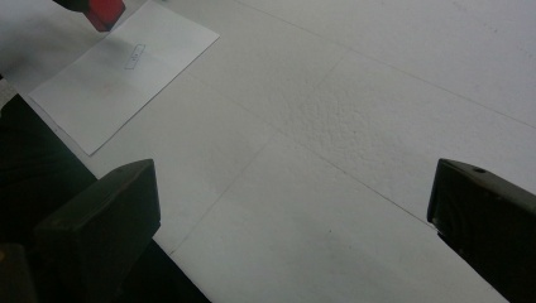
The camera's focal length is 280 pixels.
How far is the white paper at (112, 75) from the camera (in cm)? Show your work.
Actual span ≈ 14.7 cm
Edges: (59, 125), (178, 15)
Span in pixels = sqrt((178 - 59)^2 + (125 - 15)^2) = 162 px
Depth = focal length * actual span / span in pixels = 280 * 14.7 / 162 = 25.4 cm
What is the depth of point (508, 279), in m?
0.066
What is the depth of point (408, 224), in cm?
15.6
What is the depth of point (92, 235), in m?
0.058
